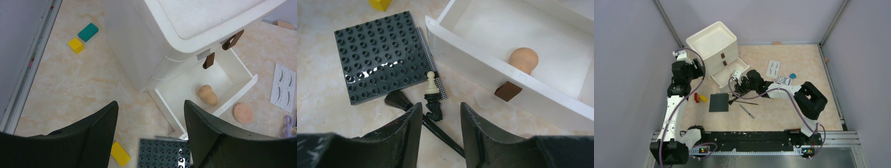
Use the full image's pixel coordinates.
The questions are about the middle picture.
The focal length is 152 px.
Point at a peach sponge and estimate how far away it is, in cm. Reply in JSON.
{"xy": [524, 59], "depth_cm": 20.4}
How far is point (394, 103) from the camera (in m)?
0.222
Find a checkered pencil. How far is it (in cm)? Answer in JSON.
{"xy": [431, 63], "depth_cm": 23.9}
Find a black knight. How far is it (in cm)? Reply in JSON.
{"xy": [434, 109], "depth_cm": 22.0}
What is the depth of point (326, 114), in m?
0.224
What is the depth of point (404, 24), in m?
0.254
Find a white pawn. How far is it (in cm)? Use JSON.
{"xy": [431, 82], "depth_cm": 22.3}
